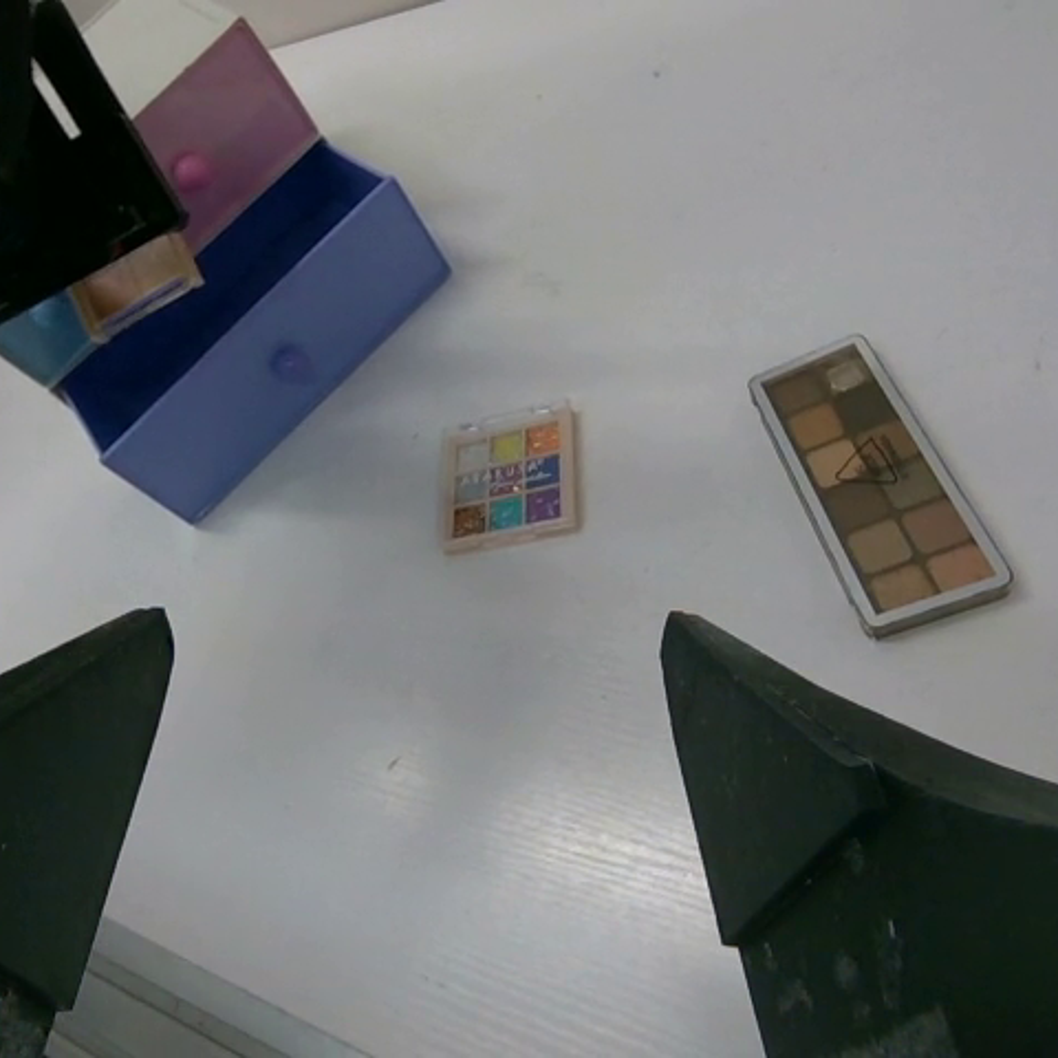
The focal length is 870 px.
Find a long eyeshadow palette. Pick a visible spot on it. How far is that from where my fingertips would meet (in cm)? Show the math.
Where the fingertips would meet: at (411, 633), depth ≈ 14.9 cm
Long eyeshadow palette: at (913, 552), depth ≈ 32.2 cm
Forward = object depth - fingertip depth = 32.2 - 14.9 = 17.3 cm
Right of the fingertips ≈ 18.2 cm
Down from the fingertips ≈ -0.8 cm
Straight-line distance = √(forward² + right² + down²) = √(17.3² + 18.2² + (-0.8)²) = 25.1 cm
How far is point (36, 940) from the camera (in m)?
0.103
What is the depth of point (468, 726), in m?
0.379
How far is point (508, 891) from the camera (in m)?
0.337
